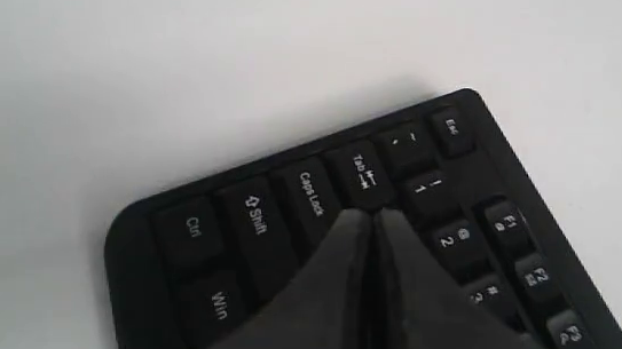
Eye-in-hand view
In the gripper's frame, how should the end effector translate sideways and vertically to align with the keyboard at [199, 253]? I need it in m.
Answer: left: 0.050; down: 0.023
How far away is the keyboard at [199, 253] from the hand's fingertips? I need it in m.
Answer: 0.072
